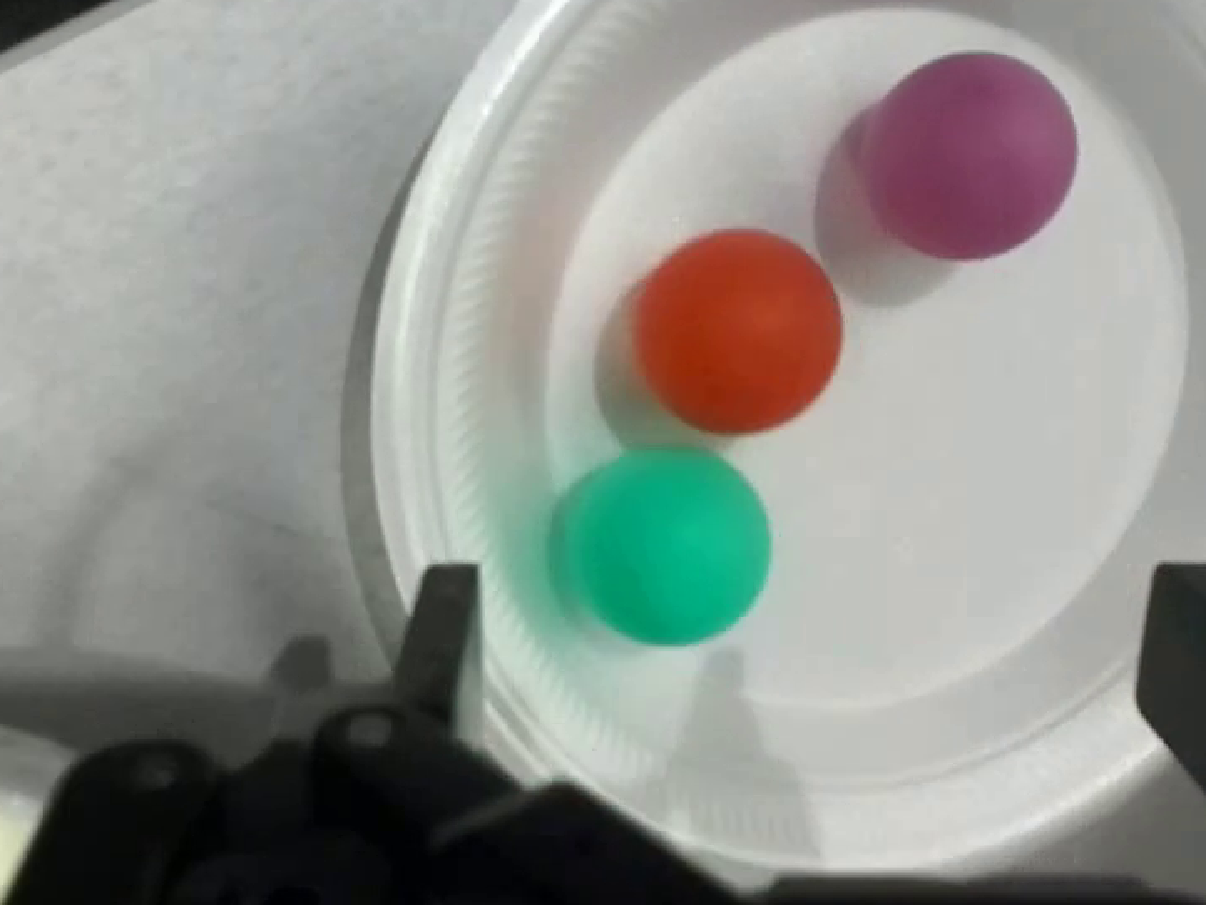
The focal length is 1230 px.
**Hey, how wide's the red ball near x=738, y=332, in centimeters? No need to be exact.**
4

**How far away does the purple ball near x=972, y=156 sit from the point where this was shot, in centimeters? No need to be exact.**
22

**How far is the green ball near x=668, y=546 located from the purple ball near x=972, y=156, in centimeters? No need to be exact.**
9

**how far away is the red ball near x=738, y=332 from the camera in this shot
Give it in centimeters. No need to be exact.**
22

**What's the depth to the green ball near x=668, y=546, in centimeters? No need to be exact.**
22

